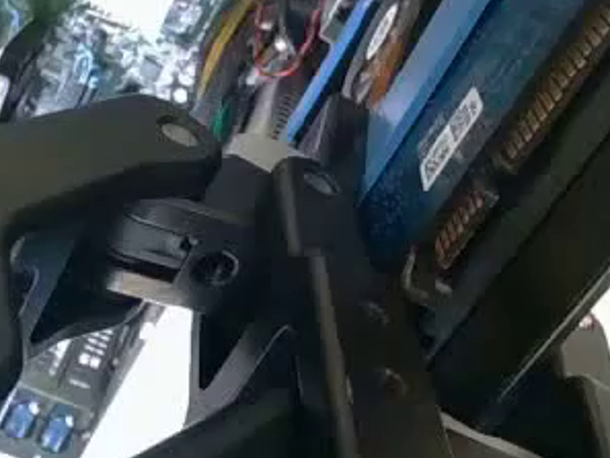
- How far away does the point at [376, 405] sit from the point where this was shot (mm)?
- Depth: 77 mm.
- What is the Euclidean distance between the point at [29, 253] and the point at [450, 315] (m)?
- Around 0.051 m, point to point.
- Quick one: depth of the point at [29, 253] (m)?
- Looks like 0.094 m.
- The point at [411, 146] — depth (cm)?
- Roughly 11.9 cm from the viewpoint.
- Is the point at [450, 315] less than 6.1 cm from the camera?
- no
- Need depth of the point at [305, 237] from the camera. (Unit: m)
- Depth: 0.098 m.
